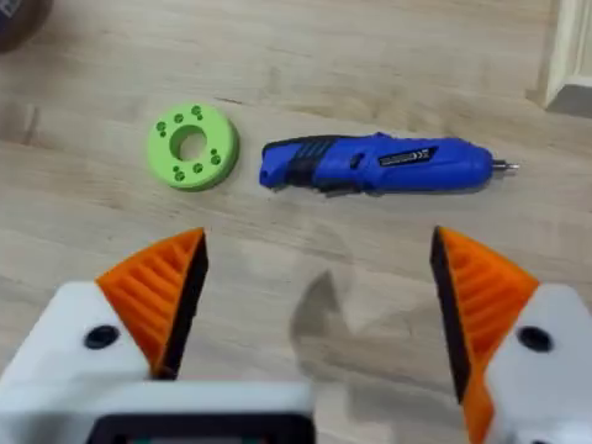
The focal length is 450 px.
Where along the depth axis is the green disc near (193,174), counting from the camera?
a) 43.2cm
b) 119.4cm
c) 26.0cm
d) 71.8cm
a

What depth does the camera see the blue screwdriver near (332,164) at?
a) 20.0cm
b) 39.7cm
b

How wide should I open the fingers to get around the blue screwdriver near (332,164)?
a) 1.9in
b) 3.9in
a

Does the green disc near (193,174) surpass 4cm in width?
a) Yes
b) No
a

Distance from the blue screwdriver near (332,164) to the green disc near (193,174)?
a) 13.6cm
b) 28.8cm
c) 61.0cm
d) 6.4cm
a

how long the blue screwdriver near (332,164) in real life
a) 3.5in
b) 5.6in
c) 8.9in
c

